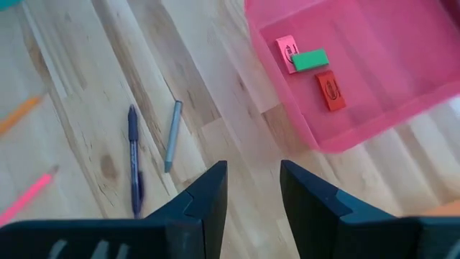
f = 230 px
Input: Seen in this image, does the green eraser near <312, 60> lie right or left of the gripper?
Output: right
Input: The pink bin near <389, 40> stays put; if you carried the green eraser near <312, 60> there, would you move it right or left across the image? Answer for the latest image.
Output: right
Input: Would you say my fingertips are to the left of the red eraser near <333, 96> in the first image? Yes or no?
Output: yes
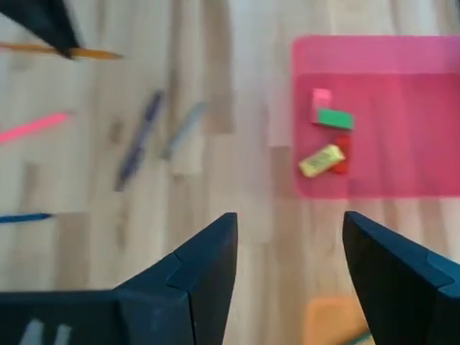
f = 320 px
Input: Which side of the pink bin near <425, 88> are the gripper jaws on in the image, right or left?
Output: left
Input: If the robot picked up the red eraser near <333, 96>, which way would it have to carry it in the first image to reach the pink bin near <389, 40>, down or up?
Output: up
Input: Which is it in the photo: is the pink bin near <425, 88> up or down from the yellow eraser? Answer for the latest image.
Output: up
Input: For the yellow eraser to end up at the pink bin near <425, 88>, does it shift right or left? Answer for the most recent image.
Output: right
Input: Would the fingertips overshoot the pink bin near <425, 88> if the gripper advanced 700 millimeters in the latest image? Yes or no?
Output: yes
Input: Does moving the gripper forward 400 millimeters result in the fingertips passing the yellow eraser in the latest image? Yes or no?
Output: yes
